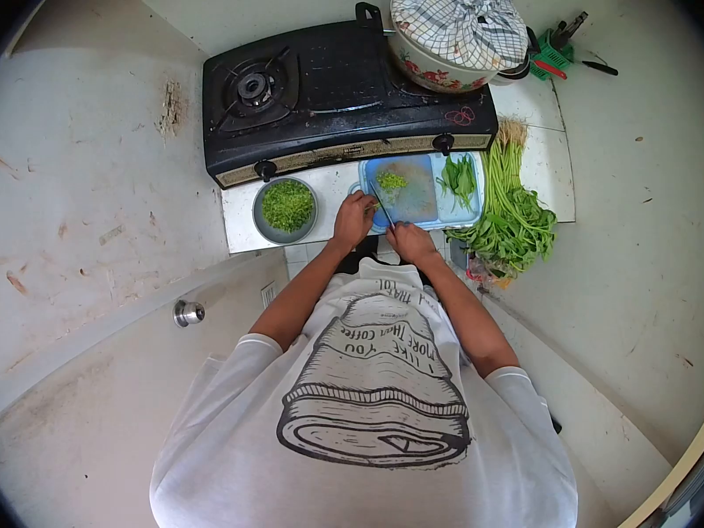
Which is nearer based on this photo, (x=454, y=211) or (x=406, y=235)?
(x=406, y=235)

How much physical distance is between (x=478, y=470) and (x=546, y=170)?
0.83m

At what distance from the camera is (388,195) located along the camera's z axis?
645 millimetres

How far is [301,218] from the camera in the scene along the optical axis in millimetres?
659

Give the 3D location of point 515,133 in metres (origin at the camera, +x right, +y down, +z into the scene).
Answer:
(0.447, -0.365, 0.582)

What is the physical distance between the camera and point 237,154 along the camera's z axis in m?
0.55

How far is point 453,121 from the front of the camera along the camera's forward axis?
20.47 inches

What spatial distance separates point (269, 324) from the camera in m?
0.40

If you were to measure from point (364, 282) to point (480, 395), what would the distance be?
26.4cm

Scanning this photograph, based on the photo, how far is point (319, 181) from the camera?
2.207ft

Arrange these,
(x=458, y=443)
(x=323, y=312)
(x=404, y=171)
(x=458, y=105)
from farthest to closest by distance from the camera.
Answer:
(x=404, y=171), (x=458, y=105), (x=323, y=312), (x=458, y=443)

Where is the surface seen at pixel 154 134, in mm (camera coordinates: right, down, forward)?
(-391, -260, 385)

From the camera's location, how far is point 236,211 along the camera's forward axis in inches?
27.10

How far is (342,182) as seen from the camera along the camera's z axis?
67.0 centimetres

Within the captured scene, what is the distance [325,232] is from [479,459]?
24.81 inches

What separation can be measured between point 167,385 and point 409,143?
2.644 ft

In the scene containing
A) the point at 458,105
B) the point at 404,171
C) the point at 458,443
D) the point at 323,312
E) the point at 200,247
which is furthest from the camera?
the point at 404,171

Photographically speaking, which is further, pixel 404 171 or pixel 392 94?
pixel 404 171

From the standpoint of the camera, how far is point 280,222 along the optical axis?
0.66m

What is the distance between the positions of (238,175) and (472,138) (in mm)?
580

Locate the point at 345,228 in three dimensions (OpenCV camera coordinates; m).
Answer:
(-0.014, -0.073, 0.562)

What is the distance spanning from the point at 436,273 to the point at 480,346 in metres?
0.17

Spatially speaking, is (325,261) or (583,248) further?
(583,248)
